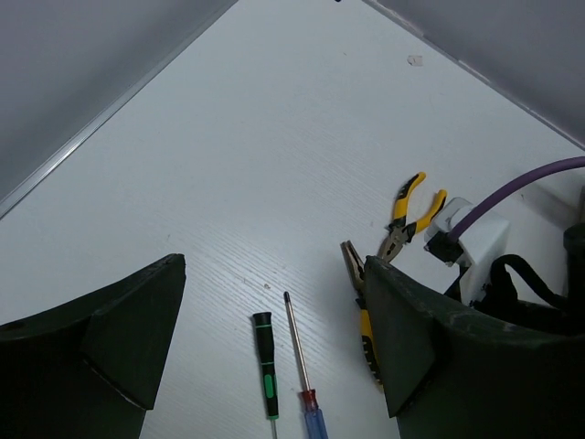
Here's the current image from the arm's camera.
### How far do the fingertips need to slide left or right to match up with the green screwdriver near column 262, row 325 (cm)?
left 1.8 cm

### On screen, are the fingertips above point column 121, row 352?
yes

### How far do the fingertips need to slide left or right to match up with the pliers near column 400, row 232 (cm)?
right 14.3 cm

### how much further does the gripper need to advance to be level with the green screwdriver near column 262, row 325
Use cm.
6.4 cm

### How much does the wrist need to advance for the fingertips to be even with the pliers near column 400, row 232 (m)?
0.185 m

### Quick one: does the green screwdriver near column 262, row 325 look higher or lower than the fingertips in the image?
lower

